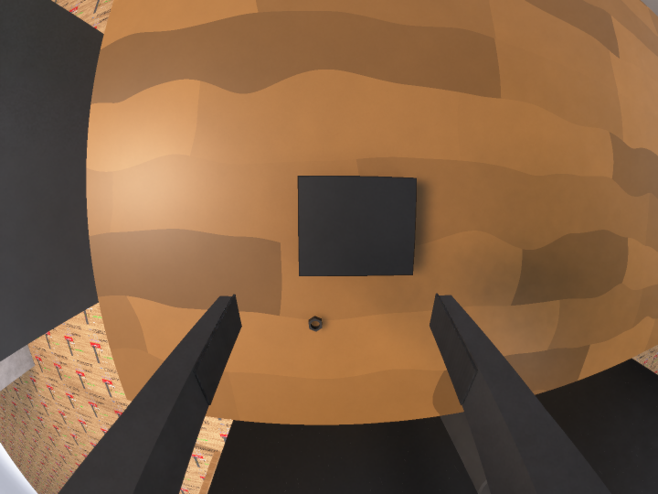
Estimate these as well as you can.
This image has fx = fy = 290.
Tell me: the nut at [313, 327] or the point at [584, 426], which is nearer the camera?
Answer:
The nut at [313, 327]
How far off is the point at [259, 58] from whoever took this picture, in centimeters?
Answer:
17.9 centimeters
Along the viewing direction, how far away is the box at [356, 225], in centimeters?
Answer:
18.3 centimeters
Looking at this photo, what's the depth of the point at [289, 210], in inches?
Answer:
7.9 inches
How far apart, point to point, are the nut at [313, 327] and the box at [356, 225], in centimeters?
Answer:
8.4 centimeters
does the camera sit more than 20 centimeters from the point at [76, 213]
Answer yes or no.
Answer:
Yes
